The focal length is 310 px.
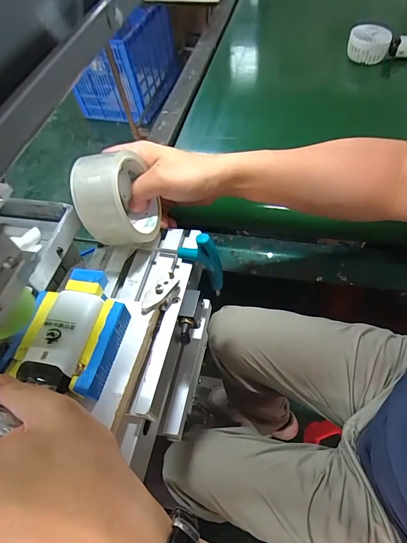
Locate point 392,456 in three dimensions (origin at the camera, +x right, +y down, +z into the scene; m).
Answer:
(0.236, 0.230, 0.313)

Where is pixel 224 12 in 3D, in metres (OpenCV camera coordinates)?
(0.080, -0.716, 1.104)

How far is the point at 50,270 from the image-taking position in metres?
0.363

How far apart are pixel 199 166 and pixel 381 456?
1.448ft

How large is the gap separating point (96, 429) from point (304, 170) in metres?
0.365

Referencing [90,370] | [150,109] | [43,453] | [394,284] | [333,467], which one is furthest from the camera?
[150,109]

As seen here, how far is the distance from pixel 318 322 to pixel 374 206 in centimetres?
20.3

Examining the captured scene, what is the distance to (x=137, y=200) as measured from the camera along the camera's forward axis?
1.349 feet

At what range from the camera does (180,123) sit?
0.734 m

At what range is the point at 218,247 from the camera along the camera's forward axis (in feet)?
2.279

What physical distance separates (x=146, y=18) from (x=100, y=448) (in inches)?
89.31

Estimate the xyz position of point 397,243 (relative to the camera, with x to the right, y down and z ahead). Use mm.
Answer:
(398, -49, 612)

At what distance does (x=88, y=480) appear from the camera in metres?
0.160

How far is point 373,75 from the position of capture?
0.823 metres

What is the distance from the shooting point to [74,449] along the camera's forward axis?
0.169m

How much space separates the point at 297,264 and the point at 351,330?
20.5 centimetres

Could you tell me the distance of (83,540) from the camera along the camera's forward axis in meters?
0.145

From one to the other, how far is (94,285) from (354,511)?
17.24 inches

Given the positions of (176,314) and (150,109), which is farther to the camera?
(150,109)

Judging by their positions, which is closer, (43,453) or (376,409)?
(43,453)

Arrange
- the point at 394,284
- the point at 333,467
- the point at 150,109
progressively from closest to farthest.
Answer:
the point at 333,467
the point at 394,284
the point at 150,109

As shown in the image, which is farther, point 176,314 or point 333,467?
point 333,467

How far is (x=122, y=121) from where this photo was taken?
2.192 metres
